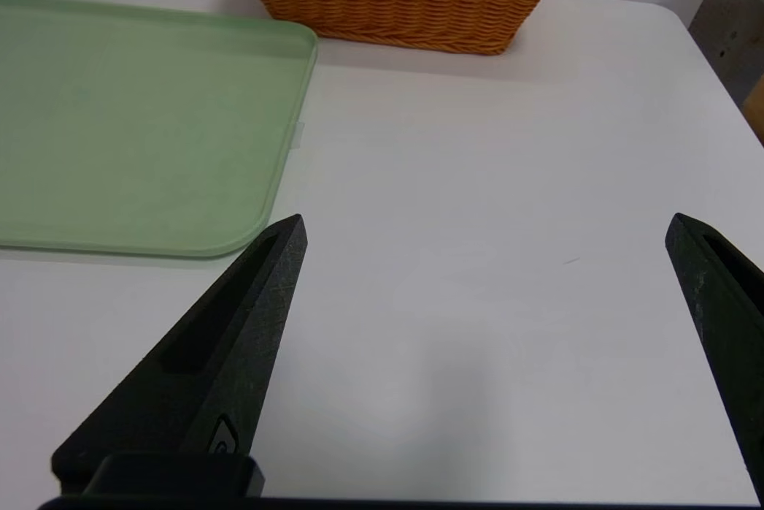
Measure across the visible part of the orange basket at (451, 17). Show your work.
Actual size ≈ 22.3 cm
Opposite edges: (279, 19), (524, 19)
Size in pixels = 524 − 279 = 245 px
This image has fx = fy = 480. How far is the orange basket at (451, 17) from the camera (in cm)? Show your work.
Distance from the camera = focal length × actual size / size in pixels = 480 × 22.3 / 245 = 43.7 cm
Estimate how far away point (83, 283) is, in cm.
26.1
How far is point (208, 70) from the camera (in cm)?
39.1
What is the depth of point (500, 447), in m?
0.232
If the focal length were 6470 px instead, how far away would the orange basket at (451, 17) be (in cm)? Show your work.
Distance from the camera = focal length × actual size / size in pixels = 6470 × 22.3 / 245 = 588.9 cm
